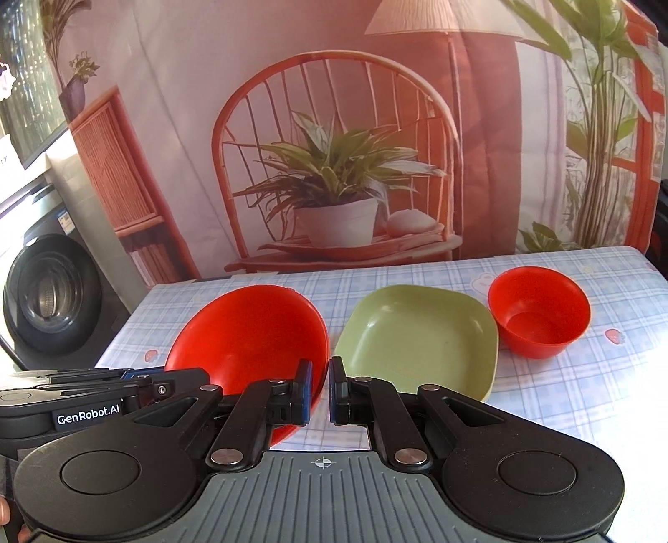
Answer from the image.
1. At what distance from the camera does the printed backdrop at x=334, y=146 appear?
around 45.2 cm
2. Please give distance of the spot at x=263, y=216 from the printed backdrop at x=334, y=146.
around 18.5 cm
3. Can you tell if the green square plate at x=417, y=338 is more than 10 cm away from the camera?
yep
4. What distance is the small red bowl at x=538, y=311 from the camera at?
around 29.8 cm
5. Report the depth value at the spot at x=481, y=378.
around 24.7 cm
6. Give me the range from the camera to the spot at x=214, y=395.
around 8.4 cm
